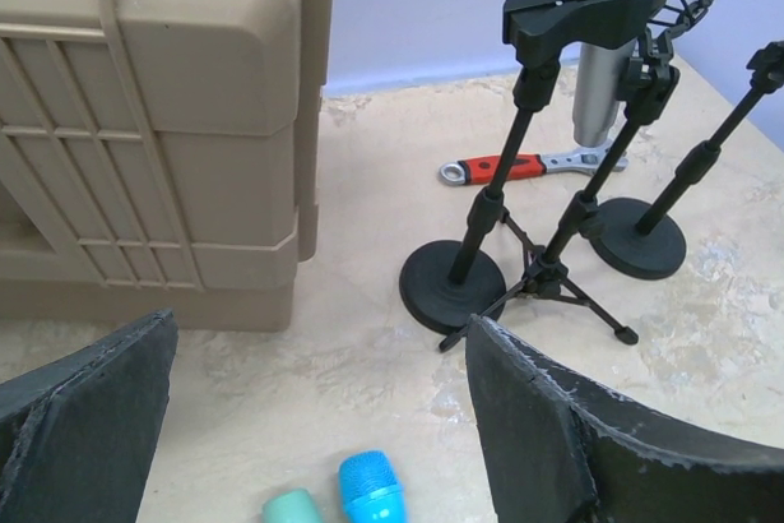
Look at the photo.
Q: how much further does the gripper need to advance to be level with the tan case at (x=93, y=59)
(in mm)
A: 78 mm from the fingertips.
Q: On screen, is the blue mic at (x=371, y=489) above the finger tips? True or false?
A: False.
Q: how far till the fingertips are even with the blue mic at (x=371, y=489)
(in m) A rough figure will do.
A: Looks like 0.05 m.
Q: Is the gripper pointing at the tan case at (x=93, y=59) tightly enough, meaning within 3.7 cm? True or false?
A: false
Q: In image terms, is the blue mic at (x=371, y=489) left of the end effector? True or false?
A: false
